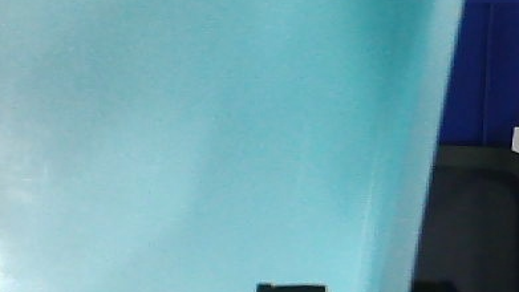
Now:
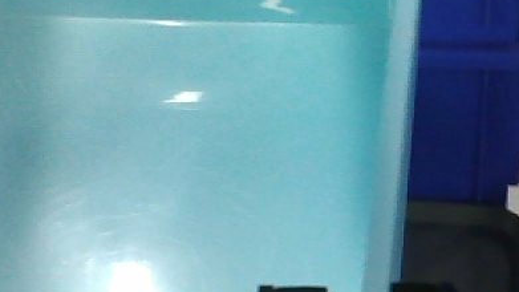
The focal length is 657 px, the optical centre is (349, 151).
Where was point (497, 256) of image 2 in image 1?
[502, 199]
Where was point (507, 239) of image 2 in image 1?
[515, 182]
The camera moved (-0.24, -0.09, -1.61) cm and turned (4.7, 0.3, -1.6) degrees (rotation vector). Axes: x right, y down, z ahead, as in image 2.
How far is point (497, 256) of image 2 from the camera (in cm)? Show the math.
Same point in image 1: (502, 199)
Lens distortion: small
Corrected for the turn = (502, 199) rotated by (-4.7, -0.3, 1.6) degrees = (498, 258)
Disparity in y = 258 - 256 = 2 px, too small to triangulate
Estimated depth ≈ 51.9 cm
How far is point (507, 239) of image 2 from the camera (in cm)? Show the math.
Same point in image 1: (515, 182)
Lens distortion: small
Corrected for the turn = (515, 182) rotated by (-4.7, -0.3, 1.6) degrees = (511, 241)
Disparity in x = 511 - 507 = 4 px, too small to triangulate
Estimated depth ≈ 52.8 cm
